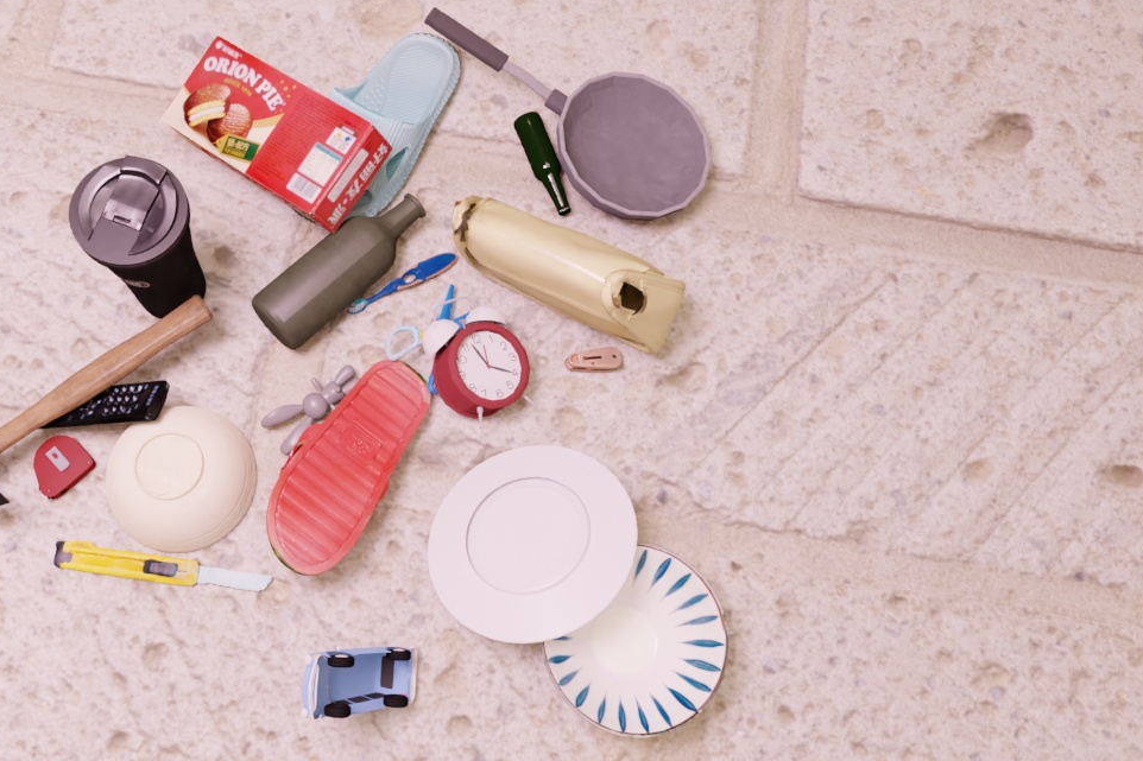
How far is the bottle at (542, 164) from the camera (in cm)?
121.8
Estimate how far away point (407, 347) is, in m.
1.141
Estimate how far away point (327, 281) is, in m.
1.116
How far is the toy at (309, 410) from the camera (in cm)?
112.6
